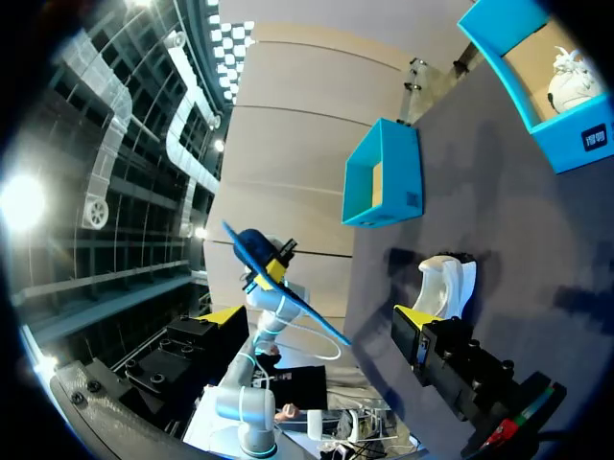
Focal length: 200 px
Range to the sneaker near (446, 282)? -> Roughly 0.31 meters
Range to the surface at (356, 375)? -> Roughly 1.16 meters
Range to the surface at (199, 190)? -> Roughly 5.41 meters
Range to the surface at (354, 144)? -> Roughly 1.95 meters
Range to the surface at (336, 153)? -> Roughly 1.95 meters
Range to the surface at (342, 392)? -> Roughly 1.02 meters
